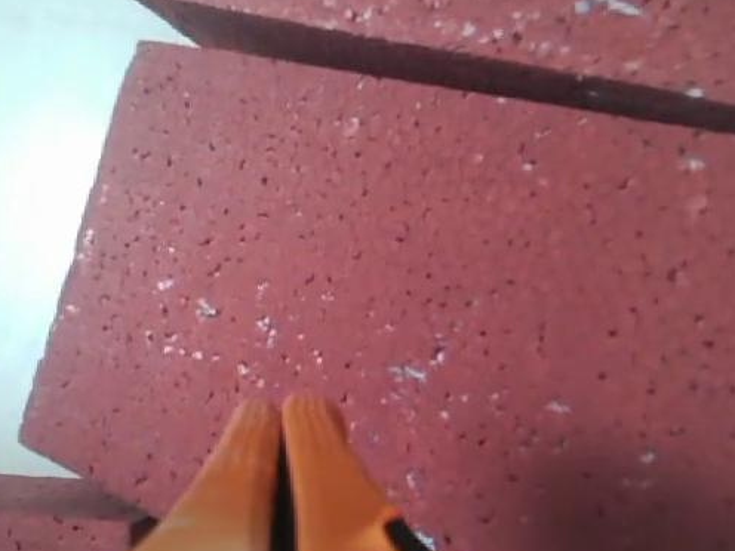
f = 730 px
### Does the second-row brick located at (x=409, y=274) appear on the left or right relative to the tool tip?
To center on the second-row brick located at (x=409, y=274), the arm must translate right.

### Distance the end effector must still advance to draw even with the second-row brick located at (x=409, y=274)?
Projected onto the approach axis, the distance from the fingertips to the second-row brick located at (x=409, y=274) comes to 0.050 m.

